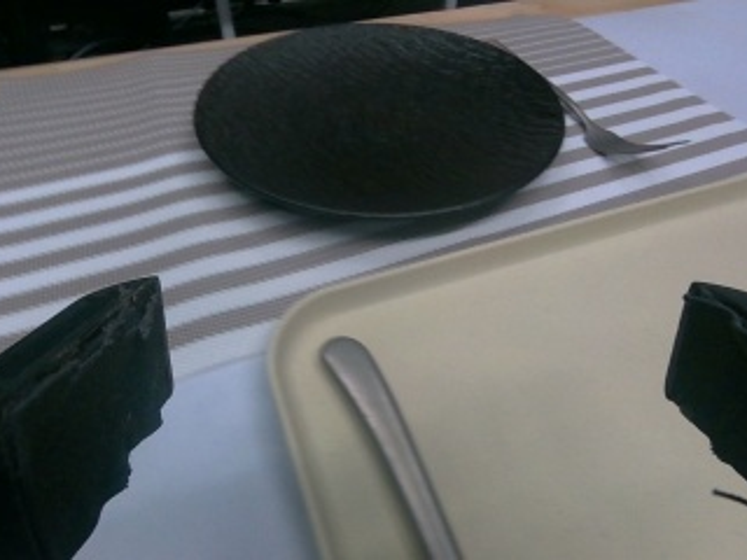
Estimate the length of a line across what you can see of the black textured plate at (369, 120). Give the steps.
Real span ≈ 20.1 cm
Opposite edges: (194, 120), (561, 120)
Span in the image = 561 - 194 = 367 px
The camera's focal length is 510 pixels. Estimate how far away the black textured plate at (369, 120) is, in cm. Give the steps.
Distance = focal length * real span / span in the image = 510 * 20.1 / 367 = 27.9 cm
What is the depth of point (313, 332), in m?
0.203
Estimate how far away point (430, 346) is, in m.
0.201
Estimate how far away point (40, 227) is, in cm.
24.7
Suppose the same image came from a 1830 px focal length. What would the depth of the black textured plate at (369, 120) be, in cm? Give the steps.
Distance = focal length * real span / span in the image = 1830 * 20.1 / 367 = 100.2 cm
